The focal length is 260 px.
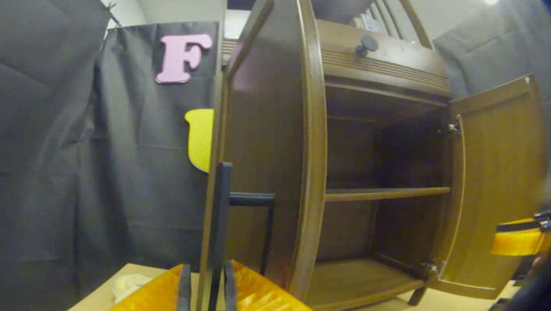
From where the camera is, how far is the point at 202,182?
77.7cm

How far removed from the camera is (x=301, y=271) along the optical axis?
10.8cm

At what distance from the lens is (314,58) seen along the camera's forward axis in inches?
4.65

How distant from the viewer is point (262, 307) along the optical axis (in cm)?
8.4

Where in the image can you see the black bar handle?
[221,228]

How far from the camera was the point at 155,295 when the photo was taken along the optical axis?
81 mm

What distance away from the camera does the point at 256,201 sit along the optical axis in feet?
0.45
